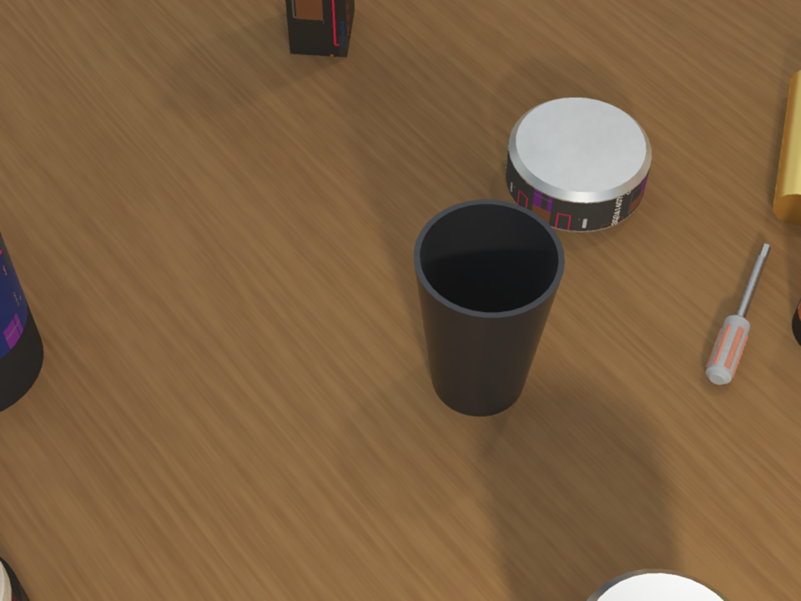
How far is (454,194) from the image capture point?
2.589 feet

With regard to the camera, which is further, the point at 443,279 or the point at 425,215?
the point at 425,215

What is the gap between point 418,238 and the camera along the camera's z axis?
0.632m

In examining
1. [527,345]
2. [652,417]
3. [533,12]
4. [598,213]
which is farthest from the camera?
[533,12]

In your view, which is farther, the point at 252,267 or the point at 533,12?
the point at 533,12

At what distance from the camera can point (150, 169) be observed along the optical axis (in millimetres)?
801

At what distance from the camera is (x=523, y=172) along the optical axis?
2.480ft

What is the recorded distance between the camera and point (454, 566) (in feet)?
2.109

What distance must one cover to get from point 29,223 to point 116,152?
7.3cm

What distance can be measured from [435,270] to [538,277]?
0.052 meters

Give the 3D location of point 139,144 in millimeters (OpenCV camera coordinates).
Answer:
(-164, -98, 813)

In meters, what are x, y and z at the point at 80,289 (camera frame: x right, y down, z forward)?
(-0.184, -0.006, 0.745)

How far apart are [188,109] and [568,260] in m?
0.265

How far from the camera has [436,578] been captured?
63.9 cm

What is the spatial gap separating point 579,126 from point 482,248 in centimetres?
14.7

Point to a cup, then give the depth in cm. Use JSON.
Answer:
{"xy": [485, 277], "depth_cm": 68.4}

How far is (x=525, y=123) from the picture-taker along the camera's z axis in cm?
77.6

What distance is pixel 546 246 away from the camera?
0.640 metres
